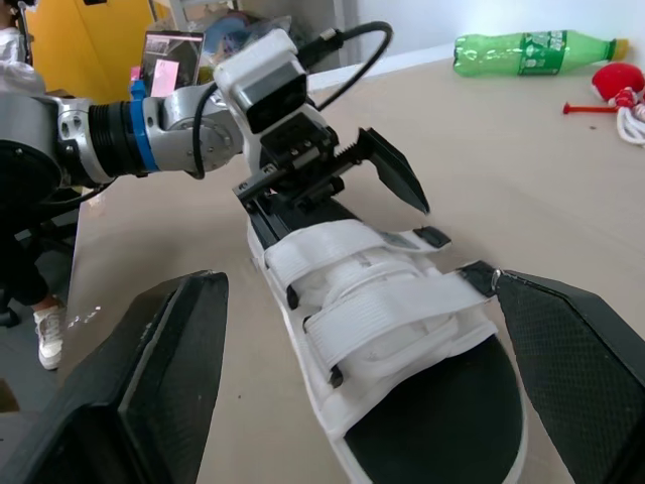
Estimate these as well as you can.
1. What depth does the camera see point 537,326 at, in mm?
Around 82 mm.
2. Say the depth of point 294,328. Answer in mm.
About 195 mm from the camera.
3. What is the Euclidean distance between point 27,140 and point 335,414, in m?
0.266 m or so.
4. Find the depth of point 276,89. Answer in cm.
Close to 21.5 cm.
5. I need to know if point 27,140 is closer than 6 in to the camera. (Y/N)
N
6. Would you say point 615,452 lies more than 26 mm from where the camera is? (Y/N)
Y
